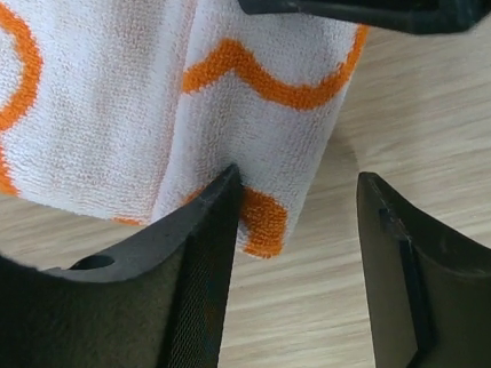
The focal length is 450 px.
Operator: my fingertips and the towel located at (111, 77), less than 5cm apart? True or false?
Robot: False.
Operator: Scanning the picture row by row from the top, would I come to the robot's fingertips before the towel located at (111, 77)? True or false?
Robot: False.
